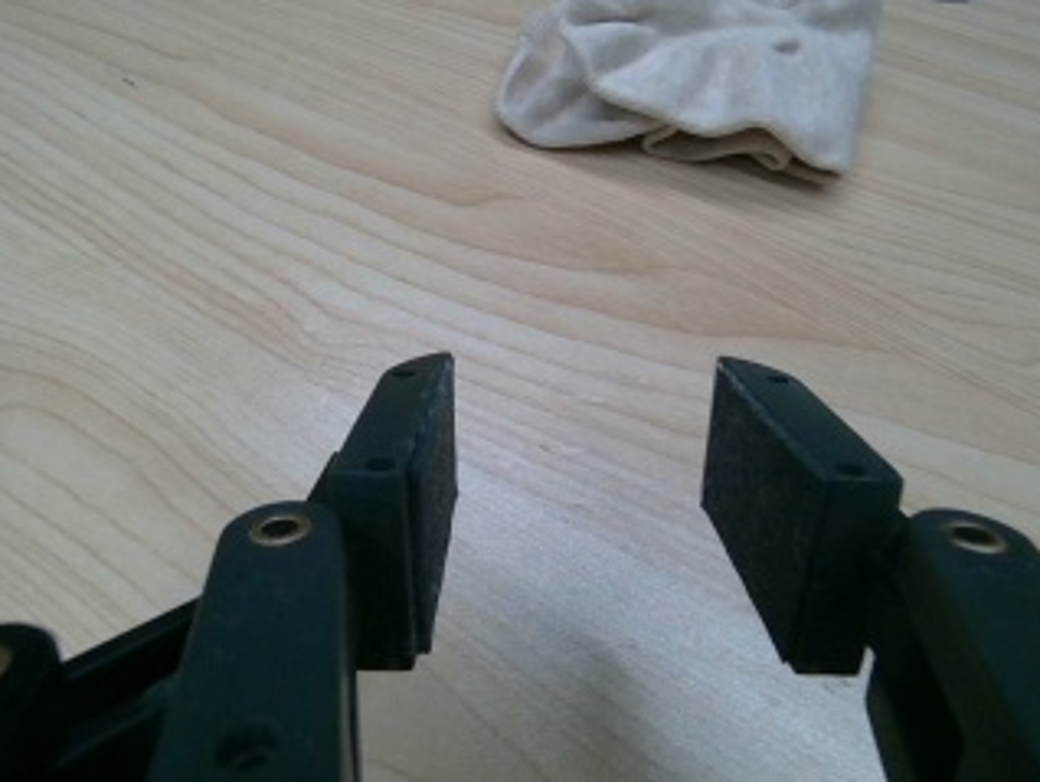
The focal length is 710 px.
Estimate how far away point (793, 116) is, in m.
0.203
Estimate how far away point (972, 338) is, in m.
0.184
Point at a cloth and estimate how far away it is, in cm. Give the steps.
Location: (701, 70)
Edge pixels: (502, 85), (868, 85)
Apparent size = 868 − 502 = 366 px
Real size ≈ 11.6 cm
Distance = focal length × real size ÷ apparent size = 710 × 11.6 ÷ 366 = 22.5 cm
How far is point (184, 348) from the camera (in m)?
0.168
